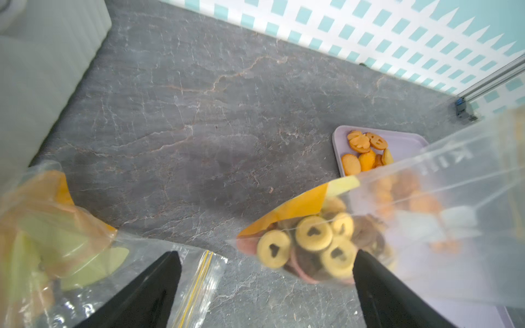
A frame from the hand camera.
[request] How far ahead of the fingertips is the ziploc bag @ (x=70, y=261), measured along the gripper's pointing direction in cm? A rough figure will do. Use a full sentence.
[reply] The fingertips would draw level with the ziploc bag @ (x=70, y=261) after a forward move of 5 cm.
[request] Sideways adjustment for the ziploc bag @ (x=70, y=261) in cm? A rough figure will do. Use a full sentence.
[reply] Lining my fingers up with the ziploc bag @ (x=70, y=261) takes a sideways move of 18 cm to the left.
